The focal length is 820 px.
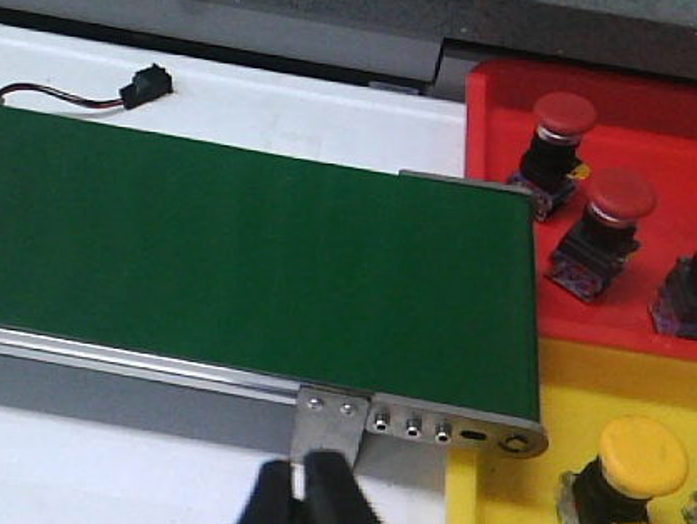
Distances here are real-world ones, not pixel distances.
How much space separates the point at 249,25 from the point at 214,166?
8.10 inches

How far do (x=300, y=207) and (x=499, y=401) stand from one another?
147 mm

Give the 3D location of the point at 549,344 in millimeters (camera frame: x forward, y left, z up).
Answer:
(456, -109, -45)

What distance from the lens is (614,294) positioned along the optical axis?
1.701 ft

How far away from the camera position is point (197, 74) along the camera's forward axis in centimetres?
62.4

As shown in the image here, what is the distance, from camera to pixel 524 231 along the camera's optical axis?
0.45 meters

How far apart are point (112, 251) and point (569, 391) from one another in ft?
0.86

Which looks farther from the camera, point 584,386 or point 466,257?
point 584,386

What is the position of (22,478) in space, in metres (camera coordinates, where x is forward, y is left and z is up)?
(0.394, 0.161, -0.107)

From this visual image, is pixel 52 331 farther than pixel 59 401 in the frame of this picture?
No

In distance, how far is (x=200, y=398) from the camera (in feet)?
1.44

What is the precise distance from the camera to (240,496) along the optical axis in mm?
404

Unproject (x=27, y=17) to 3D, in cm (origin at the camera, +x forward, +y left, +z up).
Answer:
(63.8, 25.0, 19.0)

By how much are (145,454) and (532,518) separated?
19.7cm

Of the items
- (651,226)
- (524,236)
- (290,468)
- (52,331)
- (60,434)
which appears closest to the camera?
(290,468)

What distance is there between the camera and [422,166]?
0.58 m

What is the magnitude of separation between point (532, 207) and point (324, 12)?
224mm

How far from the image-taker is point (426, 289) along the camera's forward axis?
415mm

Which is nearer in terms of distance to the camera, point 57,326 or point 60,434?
point 57,326

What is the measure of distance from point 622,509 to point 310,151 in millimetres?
318

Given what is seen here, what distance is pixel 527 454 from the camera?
1.255 ft

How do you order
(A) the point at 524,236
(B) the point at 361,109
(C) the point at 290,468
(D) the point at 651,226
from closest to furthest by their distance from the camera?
(C) the point at 290,468 < (A) the point at 524,236 < (D) the point at 651,226 < (B) the point at 361,109

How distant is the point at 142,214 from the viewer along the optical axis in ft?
1.39
